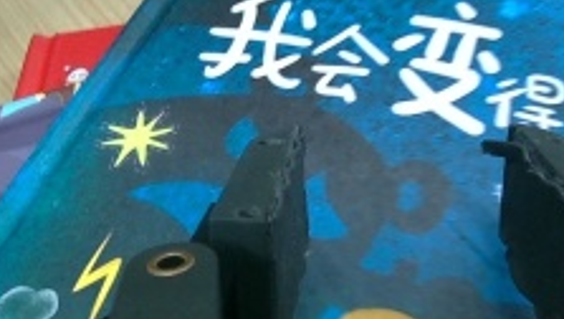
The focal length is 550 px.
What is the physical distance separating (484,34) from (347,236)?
6.7 cm

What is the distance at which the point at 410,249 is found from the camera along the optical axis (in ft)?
0.37

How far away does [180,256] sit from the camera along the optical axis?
72mm

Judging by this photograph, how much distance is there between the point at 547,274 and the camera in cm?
7.5

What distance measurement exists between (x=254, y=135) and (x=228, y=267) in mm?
67

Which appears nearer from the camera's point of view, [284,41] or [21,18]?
[284,41]

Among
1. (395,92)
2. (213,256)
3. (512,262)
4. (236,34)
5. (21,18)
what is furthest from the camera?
(21,18)

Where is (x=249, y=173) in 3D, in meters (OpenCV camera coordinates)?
(-0.005, 0.002, 0.082)

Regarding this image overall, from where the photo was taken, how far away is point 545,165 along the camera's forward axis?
77mm

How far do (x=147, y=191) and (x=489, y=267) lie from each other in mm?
79

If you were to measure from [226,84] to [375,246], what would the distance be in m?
0.06

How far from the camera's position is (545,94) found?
12.6 centimetres

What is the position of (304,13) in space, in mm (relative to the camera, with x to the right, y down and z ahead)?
(7, -41, 156)

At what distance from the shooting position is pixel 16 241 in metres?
0.14

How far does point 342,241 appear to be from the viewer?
11.8 cm

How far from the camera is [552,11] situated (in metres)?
0.14

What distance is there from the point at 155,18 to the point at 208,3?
0.02 metres

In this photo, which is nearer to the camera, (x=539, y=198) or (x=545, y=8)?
(x=539, y=198)

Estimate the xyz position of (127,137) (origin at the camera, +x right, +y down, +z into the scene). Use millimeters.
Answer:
(-38, -6, 145)

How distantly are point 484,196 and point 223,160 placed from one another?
0.202 feet

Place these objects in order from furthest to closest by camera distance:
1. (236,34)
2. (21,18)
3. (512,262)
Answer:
(21,18) → (236,34) → (512,262)

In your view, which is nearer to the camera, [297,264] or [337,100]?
[297,264]

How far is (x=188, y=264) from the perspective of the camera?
0.07 m
